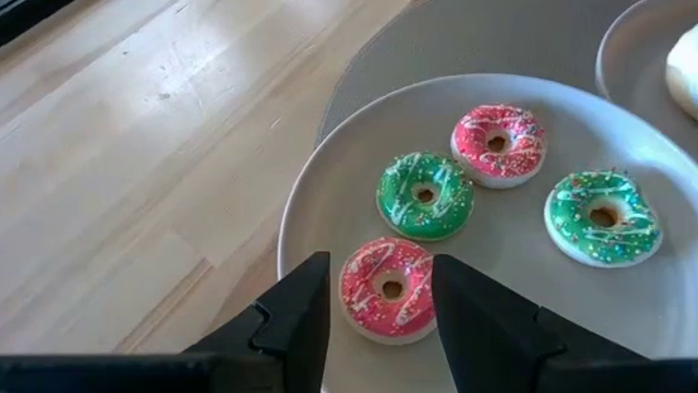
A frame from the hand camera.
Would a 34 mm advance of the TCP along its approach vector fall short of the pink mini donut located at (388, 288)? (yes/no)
Yes
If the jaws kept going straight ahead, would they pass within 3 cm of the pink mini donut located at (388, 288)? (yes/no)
No
